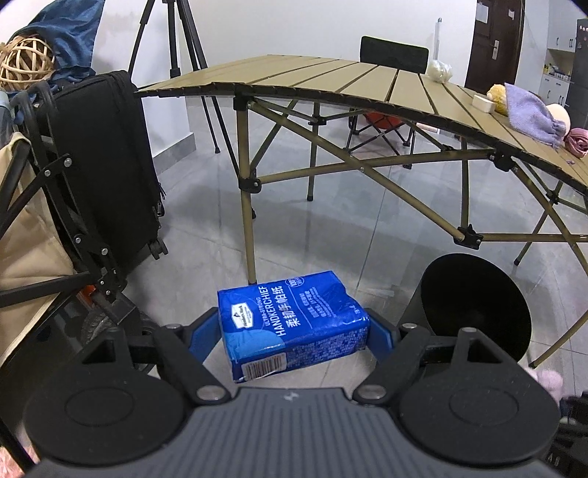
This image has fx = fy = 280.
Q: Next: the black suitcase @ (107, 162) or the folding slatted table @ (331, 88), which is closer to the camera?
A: The folding slatted table is closer to the camera.
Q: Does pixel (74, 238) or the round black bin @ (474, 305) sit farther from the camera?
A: The round black bin @ (474, 305) is the more distant one.
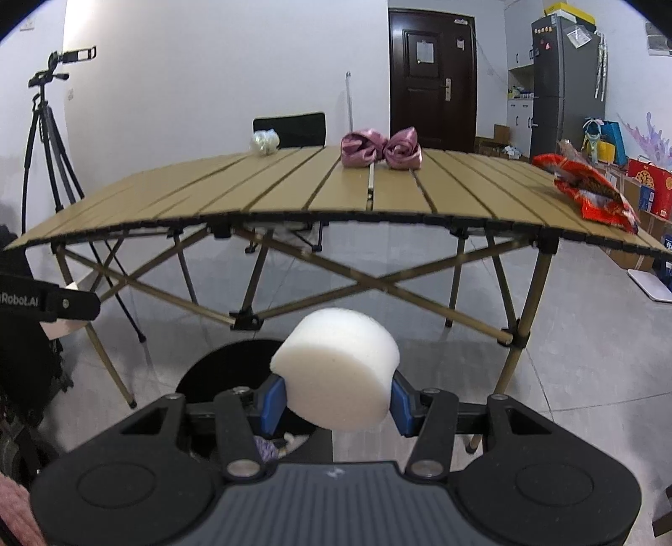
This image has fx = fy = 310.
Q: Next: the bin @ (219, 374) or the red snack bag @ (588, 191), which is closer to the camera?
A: The red snack bag is closer to the camera.
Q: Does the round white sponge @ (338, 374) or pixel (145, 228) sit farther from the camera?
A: Pixel (145, 228) is the more distant one.
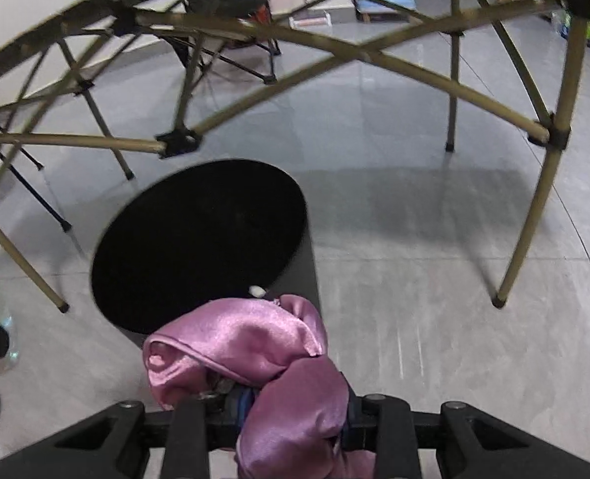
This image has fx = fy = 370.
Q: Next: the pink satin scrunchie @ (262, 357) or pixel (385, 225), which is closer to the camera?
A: The pink satin scrunchie @ (262, 357) is closer to the camera.
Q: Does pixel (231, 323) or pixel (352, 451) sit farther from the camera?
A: Pixel (231, 323) is the more distant one.
